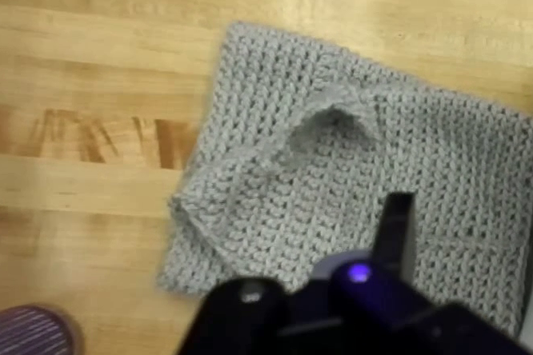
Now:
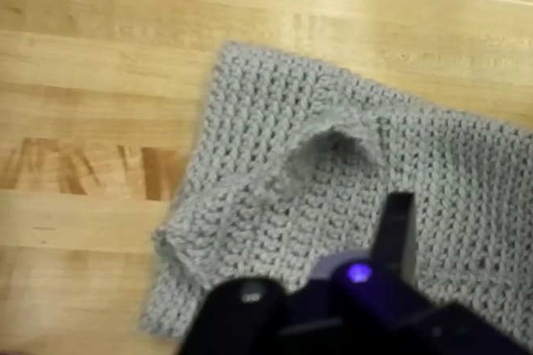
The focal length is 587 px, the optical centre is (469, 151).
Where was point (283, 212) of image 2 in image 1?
[287, 182]
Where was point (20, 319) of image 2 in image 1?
[48, 275]
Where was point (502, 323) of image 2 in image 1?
[487, 286]
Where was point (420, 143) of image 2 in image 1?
[414, 120]
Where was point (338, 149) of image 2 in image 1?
[338, 124]
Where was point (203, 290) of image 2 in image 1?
[215, 252]
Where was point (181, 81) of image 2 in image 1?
[191, 57]
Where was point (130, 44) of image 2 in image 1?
[142, 21]
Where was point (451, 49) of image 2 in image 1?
[446, 29]
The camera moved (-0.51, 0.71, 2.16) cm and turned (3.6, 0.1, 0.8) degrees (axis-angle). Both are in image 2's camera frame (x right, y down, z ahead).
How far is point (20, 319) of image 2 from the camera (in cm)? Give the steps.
In image 1: (48, 275)
Lens distortion: small
With the camera's turn undone = (48, 275) rotated by (-3.6, -0.1, -0.8) degrees = (42, 320)
Disparity in x = 42 - 20 = 22 px
Pixels from centre = 42 - 469 = -427 px
Depth = (focal length · move right - pixels from centre · move ahead) / disparity = (587 · (-0.51) - (-427) · 2.16) / 22 = (-299.37 - (-922.32)) / 22 = 622.95 / 22 = 28.3 cm
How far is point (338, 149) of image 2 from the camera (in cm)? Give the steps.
In image 1: (338, 124)
Lens distortion: small
With the camera's turn undone = (338, 124) rotated by (-3.6, -0.1, -0.8) degrees = (337, 163)
Disparity in y = 163 - 149 = 14 px
Pixels from centre = 163 - 151 = 12 px
Depth = (focal length · move down - pixels from centre · move ahead) / disparity = (587 · 0.71 - 12 · 2.16) / 14 = (416.77 - 25.92) / 14 = 390.85 / 14 = 27.9 cm
